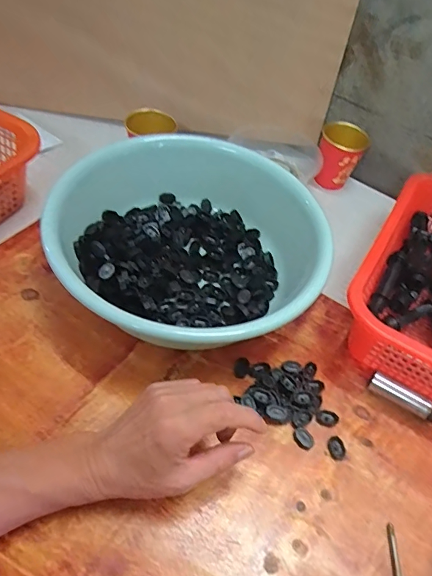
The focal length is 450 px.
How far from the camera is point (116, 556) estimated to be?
0.37 m

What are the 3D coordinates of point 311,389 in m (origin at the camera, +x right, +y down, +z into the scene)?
(0.101, 0.107, 0.476)

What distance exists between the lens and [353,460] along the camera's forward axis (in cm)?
44.1

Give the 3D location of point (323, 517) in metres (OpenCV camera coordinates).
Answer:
(0.096, 0.206, 0.406)

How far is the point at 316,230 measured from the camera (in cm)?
48.4

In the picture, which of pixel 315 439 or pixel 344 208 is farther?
pixel 344 208

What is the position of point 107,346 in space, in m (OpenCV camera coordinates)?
(-0.114, 0.062, 0.475)

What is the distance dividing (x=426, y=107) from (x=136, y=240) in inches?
17.47

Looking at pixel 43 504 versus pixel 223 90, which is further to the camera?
pixel 223 90

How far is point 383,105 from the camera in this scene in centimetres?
66.3

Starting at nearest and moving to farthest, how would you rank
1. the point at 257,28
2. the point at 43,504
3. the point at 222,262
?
1. the point at 43,504
2. the point at 222,262
3. the point at 257,28

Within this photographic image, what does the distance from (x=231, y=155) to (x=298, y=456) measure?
341 millimetres

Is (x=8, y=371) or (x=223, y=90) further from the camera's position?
(x=223, y=90)

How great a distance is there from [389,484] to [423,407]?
0.09 metres

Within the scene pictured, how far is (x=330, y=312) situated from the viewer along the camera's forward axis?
0.55m

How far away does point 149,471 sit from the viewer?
1.131 feet

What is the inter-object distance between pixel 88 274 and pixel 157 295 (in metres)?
0.08

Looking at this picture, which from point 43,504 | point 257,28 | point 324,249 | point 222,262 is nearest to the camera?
point 43,504

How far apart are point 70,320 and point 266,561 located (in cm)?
30.0

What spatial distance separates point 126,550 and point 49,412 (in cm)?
14.1

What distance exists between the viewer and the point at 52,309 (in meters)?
0.50

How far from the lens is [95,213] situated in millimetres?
556

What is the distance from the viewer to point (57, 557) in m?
0.36
